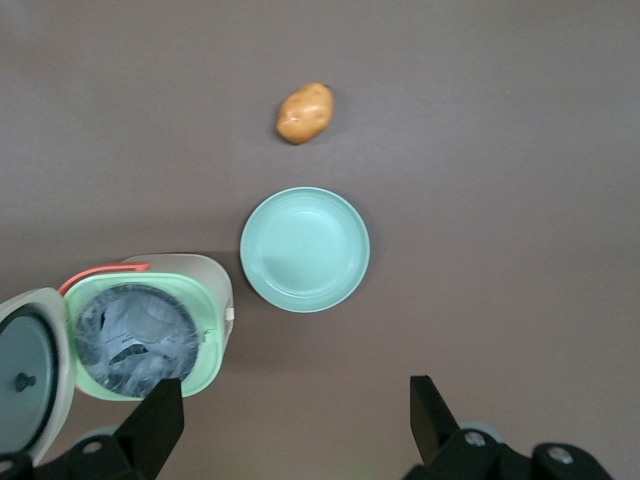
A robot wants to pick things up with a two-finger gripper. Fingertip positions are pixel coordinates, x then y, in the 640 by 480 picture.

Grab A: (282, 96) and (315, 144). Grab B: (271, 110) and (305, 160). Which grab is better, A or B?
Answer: A

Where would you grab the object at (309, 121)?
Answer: [[289, 89], [322, 140]]

